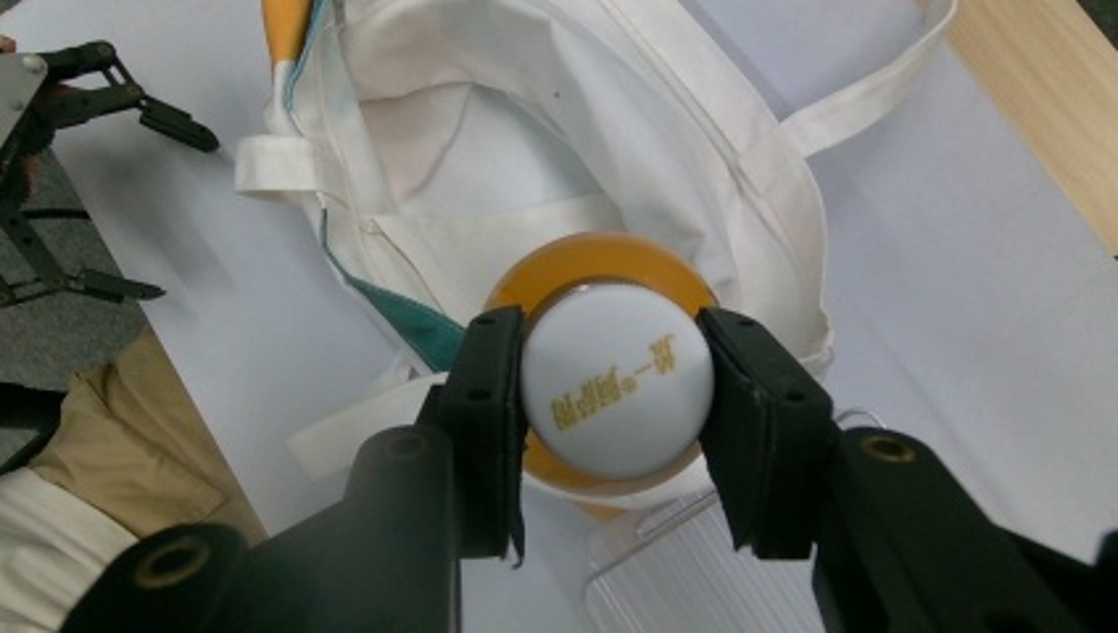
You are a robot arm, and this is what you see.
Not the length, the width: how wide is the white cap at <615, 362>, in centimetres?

2.9 centimetres

